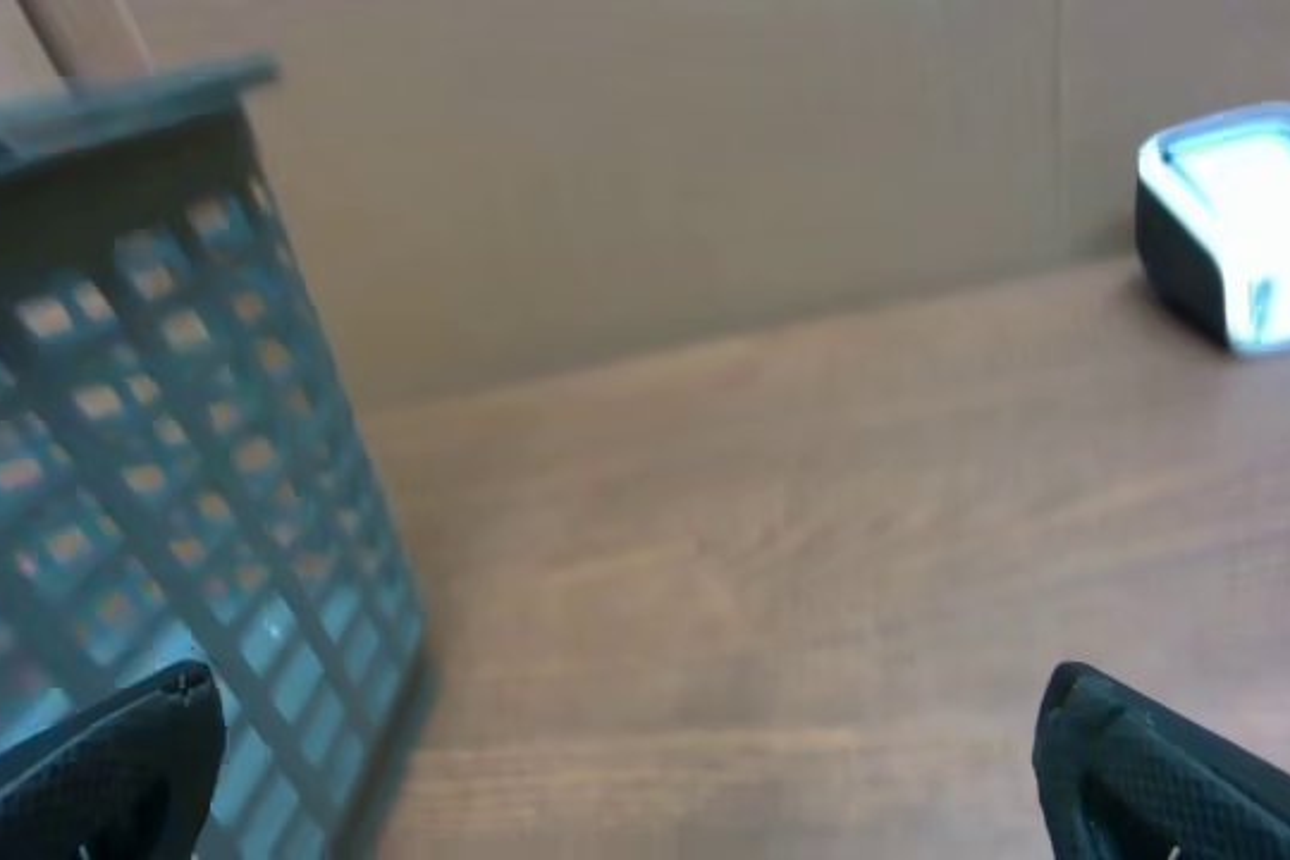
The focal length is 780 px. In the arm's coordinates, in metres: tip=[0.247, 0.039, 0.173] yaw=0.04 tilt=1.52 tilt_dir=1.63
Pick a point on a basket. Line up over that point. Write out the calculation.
Basket: at (111, 478)
Where the gripper would land: below the picture
Error right in the picture ≈ -0.134 m
Error up in the picture ≈ 0.101 m
Picture right, in the arm's axes = (cos(yaw), sin(yaw)) = (cos(0.04), sin(0.04)) = (0.999, 0.040)
Picture up, in the arm's axes = (-sin(yaw), cos(yaw)) = (-0.040, 0.999)
Move = error right · picture right + error up · picture up = -0.134 · (0.999, 0.040) + 0.101 · (-0.040, 0.999) = (-0.138, 0.096) m
Target = tip + move = (0.247, 0.039) + (-0.138, 0.096) = (0.109, 0.135) m
Length of the move = √((-0.138)² + 0.096²) = 0.168 m
Lined up before moving (within 0.02 m)? 0.168 ≥ 0.02, so no
